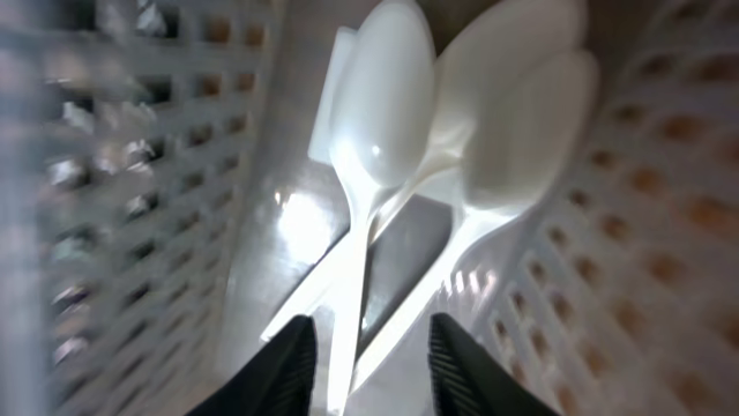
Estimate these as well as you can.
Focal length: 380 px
[request] Operator here: in the gripper camera, should I jog up or down to aim at the white spoon near (x=520, y=148)?
[reply] Up.
[request] How far is the white spoon near (x=520, y=148) displaced sideways from the gripper fingers? (Unit: inches)
[reply] Right by 2.1 inches.
[request] How much distance separates the camera from the white spoon near (x=520, y=148)? (Unit: inches)
[reply] 5.1 inches.
